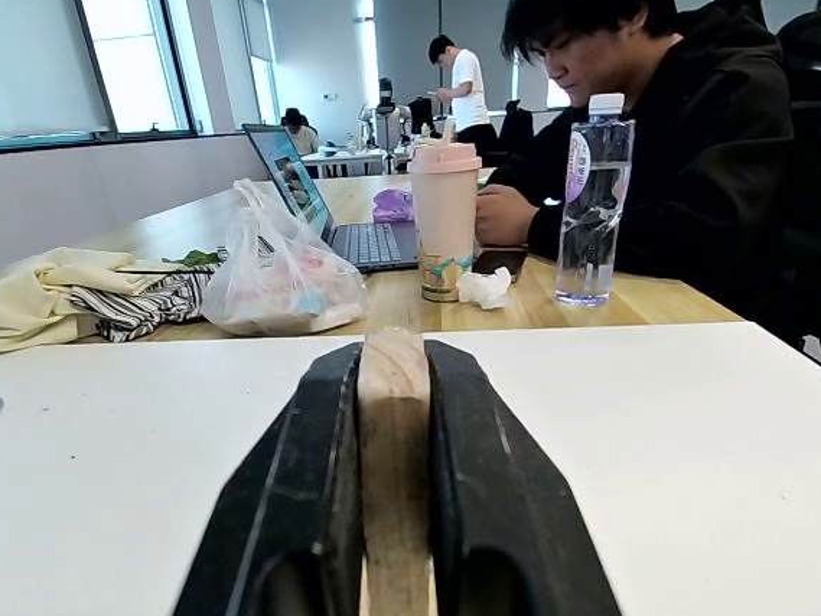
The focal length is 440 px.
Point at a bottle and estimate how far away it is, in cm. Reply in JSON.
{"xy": [600, 140], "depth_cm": 45.0}
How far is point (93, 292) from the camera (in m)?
0.52
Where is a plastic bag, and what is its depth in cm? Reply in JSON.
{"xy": [283, 282], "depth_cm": 49.6}
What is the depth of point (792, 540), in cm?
21.3
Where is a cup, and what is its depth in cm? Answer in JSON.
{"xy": [443, 169], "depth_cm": 49.8}
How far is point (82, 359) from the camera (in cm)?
44.3
